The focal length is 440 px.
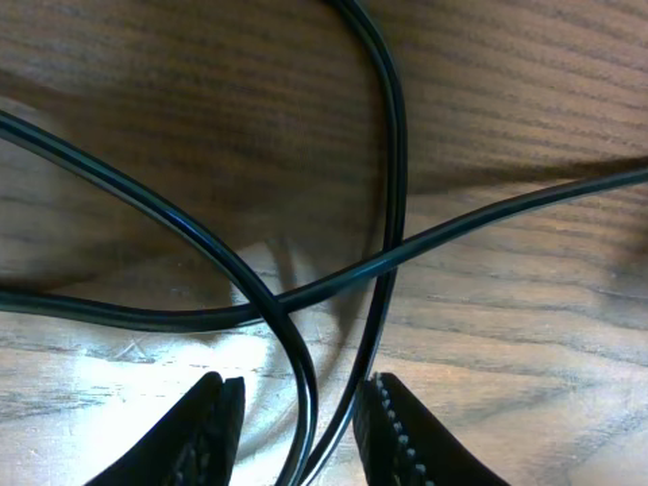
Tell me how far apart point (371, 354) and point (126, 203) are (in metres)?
0.071

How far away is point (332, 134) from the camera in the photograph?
0.324 feet

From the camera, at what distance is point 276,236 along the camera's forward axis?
10.3cm

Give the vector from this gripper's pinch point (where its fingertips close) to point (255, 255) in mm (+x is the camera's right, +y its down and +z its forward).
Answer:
(-10, -31, 8)

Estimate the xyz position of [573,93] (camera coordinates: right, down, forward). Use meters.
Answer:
(0.062, -0.037, 0.112)

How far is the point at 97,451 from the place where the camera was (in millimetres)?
108

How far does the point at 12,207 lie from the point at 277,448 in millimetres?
91

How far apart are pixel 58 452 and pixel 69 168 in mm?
73

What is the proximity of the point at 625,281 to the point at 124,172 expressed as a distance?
146 mm

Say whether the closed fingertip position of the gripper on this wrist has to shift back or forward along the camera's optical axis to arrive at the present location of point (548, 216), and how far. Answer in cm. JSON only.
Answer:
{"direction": "forward", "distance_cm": 2.8}

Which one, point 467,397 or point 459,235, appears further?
point 467,397

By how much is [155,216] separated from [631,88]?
0.122m

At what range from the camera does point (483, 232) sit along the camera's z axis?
0.119 metres

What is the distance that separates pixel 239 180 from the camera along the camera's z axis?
9.6cm

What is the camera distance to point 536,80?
0.108 meters

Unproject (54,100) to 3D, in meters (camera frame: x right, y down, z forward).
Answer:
(-0.052, -0.027, 0.081)

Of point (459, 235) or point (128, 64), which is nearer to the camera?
point (128, 64)

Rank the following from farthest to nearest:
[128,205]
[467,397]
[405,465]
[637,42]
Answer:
[467,397] > [637,42] > [128,205] > [405,465]

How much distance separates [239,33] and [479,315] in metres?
0.097

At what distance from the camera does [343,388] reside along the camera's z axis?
123mm

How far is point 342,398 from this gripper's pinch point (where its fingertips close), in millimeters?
29

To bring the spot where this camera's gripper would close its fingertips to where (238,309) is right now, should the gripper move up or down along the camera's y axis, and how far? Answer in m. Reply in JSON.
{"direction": "up", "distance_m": 0.018}

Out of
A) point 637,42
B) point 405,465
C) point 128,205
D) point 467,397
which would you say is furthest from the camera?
point 467,397

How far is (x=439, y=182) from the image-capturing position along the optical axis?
0.362ft

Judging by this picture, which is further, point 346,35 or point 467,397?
point 467,397

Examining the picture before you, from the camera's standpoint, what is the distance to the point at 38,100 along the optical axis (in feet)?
0.263

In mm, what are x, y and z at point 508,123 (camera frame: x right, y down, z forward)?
(45, -29, 110)
